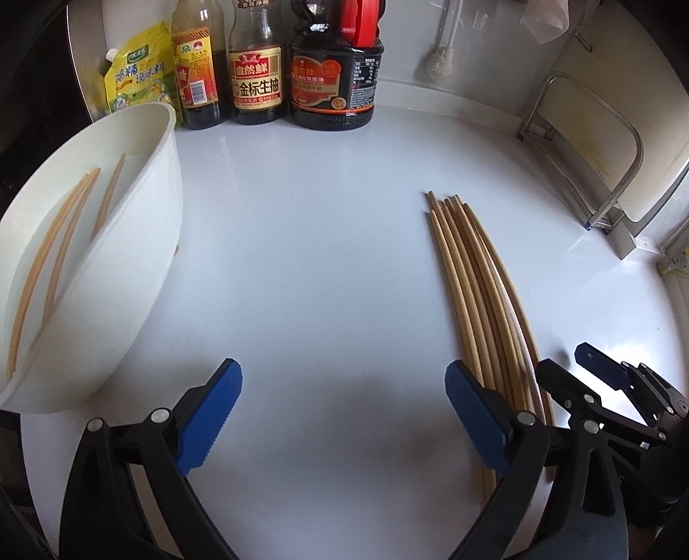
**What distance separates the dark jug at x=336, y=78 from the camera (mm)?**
198 mm

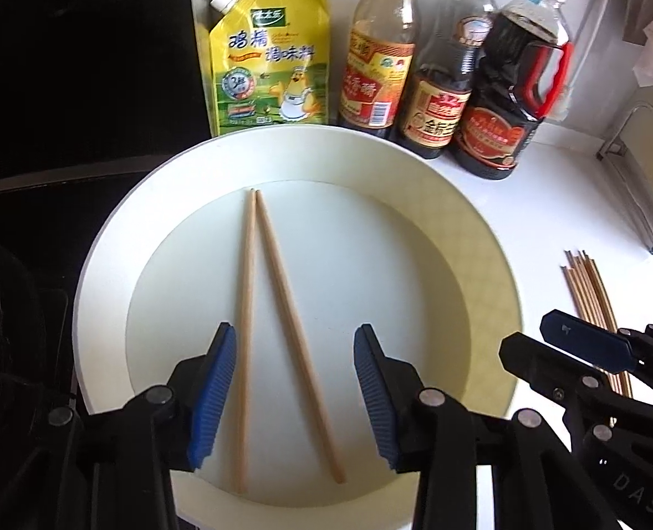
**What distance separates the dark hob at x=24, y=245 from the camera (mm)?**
256 mm

